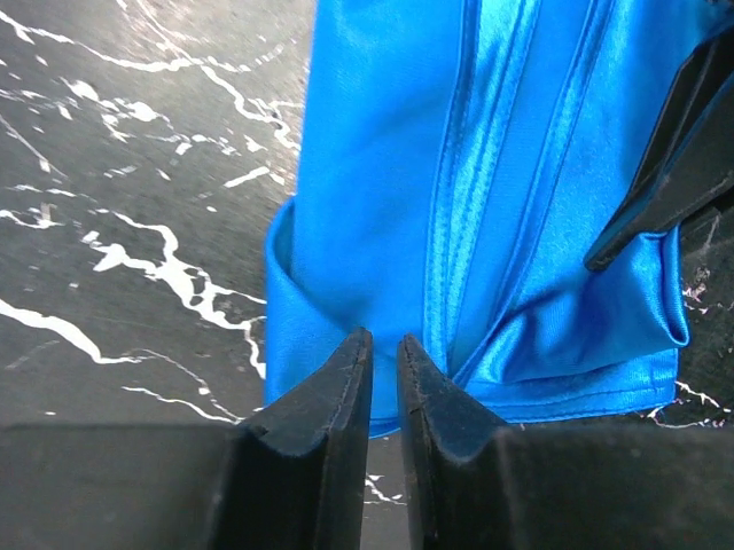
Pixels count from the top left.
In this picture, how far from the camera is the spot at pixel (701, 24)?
about 16.1 centimeters
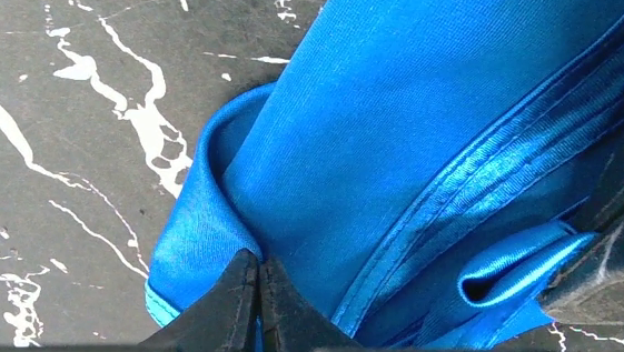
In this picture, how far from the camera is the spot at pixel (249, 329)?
about 8.5 centimeters
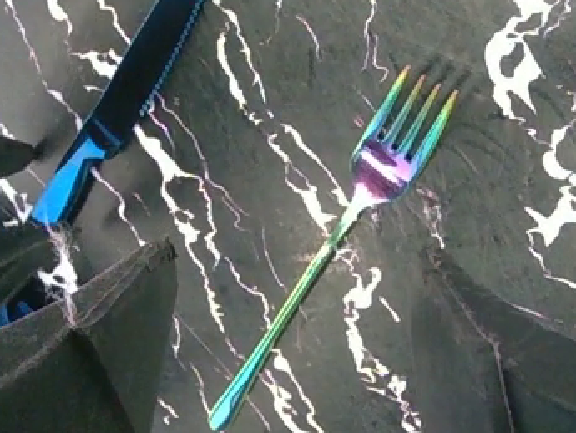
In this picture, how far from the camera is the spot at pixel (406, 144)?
about 24.6 centimeters
